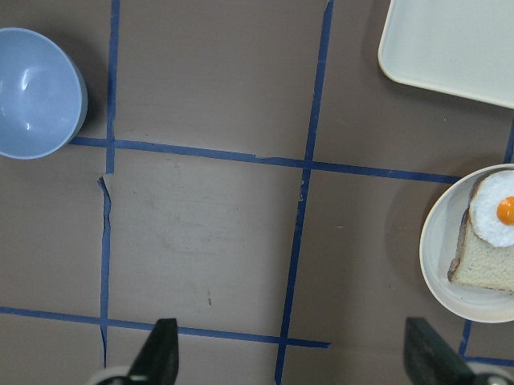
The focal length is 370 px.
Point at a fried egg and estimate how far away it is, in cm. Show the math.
Location: (491, 204)
Edges: (491, 174), (491, 245)
Apparent span = 245 - 174 = 71 px
Physical span ≈ 8.5 cm
Depth = focal length × physical span / apparent span = 370 × 8.5 / 71 = 44.3 cm
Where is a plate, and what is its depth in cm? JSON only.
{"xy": [480, 305], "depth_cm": 47.5}
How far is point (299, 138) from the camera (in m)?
0.45
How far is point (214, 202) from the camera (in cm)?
46.5
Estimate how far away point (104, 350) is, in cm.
50.4
